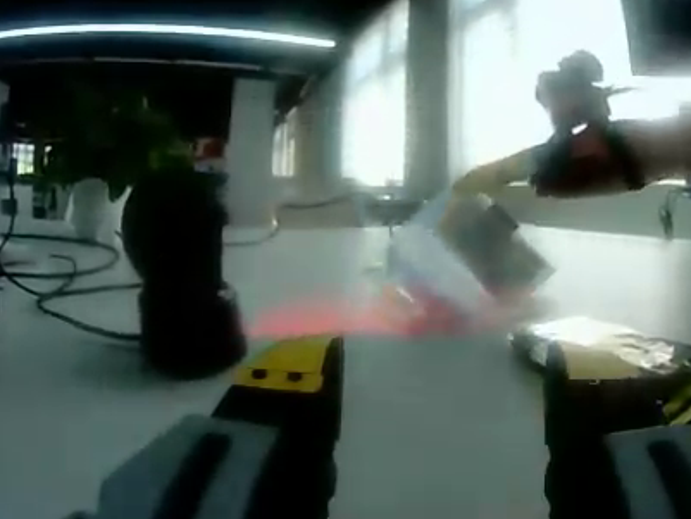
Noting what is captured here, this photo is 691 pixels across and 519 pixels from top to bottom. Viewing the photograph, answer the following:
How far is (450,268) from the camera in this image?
15.63 inches

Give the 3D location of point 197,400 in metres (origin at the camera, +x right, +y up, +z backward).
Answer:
(-0.119, -0.109, -0.251)

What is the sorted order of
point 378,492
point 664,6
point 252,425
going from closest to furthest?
point 252,425 < point 378,492 < point 664,6

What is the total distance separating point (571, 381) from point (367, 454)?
14.5 centimetres

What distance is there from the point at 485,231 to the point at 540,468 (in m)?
0.273

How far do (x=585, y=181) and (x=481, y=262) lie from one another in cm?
14.4

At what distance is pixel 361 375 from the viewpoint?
0.307 metres

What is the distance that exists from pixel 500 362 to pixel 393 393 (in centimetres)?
10.5

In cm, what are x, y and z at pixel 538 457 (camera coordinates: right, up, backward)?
(9.3, -11.1, -15.5)

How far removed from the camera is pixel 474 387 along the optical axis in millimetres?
258

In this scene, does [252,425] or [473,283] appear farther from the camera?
[473,283]

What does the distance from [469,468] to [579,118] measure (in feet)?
1.052

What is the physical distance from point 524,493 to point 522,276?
0.279m

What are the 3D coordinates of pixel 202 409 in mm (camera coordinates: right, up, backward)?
(-110, -110, -239)

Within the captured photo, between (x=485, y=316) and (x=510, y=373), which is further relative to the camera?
(x=485, y=316)

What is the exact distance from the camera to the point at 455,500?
13.9 centimetres

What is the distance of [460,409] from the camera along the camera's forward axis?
228mm

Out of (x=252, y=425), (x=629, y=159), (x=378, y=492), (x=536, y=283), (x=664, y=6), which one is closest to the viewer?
(x=252, y=425)

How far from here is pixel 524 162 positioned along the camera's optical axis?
32.3 centimetres

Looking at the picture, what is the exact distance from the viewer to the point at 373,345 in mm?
384

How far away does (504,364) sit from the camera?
0.290m

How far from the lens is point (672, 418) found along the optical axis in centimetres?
13.3

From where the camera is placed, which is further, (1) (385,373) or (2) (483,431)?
(1) (385,373)
